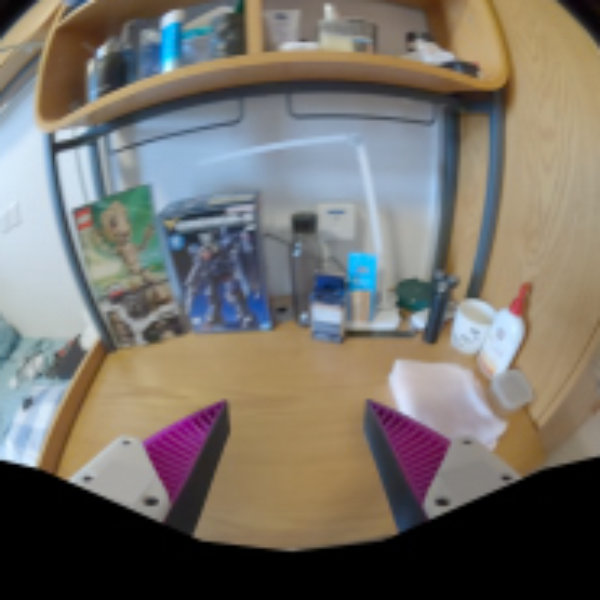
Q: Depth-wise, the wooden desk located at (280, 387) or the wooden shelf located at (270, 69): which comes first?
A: the wooden shelf
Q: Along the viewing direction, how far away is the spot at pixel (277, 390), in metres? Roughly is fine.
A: 0.51 m
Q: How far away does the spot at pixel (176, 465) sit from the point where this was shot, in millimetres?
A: 85 mm
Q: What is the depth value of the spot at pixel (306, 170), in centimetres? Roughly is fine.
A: 62 cm
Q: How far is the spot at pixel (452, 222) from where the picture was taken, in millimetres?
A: 655 mm
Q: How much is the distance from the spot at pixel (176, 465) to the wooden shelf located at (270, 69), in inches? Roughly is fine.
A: 18 in
